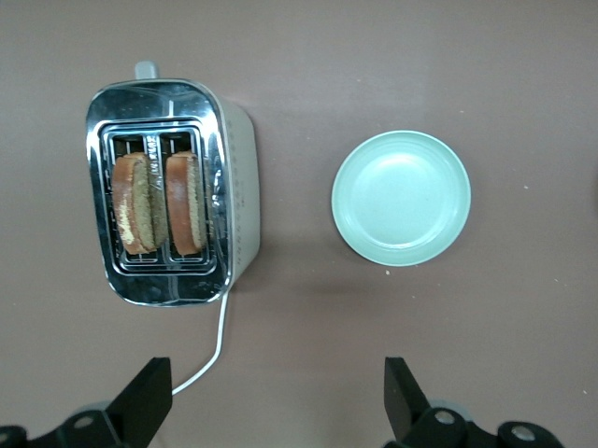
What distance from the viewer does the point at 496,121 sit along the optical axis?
521 mm

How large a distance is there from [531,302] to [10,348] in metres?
0.896

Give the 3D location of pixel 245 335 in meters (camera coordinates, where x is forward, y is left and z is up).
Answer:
(0.611, 0.096, -0.182)

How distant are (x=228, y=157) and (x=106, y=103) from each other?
13.6 centimetres

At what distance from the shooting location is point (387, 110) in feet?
1.739

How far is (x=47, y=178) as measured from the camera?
1.926 ft

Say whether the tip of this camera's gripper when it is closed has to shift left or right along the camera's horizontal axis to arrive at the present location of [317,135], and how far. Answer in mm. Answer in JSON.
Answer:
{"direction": "right", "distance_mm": 33}

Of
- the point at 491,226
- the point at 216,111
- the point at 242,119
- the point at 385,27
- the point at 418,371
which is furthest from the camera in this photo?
the point at 418,371

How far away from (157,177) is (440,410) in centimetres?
35.8

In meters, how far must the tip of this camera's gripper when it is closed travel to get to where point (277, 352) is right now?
0.472

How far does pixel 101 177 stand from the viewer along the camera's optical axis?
38.8 cm

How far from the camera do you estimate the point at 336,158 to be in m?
0.547

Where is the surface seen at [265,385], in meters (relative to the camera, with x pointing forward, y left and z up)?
(0.625, 0.063, -0.274)

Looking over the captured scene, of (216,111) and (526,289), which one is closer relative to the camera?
(216,111)

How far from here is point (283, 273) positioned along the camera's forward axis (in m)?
0.586

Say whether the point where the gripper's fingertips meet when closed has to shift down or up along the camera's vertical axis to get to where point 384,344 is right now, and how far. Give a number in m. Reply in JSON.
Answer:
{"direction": "down", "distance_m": 0.130}

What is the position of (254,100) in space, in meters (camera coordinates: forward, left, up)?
(0.541, 0.071, 0.192)

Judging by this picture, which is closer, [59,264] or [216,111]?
[216,111]

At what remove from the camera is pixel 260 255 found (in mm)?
584

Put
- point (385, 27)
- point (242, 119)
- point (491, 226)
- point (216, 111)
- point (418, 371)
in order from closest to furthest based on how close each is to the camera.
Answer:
1. point (216, 111)
2. point (242, 119)
3. point (385, 27)
4. point (491, 226)
5. point (418, 371)

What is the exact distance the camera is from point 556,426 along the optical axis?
59.7cm

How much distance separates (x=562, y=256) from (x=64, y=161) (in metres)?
0.797

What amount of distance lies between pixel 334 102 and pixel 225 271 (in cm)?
29.9

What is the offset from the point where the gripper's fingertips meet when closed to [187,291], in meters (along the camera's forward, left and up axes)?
(0.243, 0.119, -0.010)

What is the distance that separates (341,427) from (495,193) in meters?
0.465

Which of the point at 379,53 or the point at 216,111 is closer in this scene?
the point at 216,111

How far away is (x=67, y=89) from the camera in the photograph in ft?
1.833
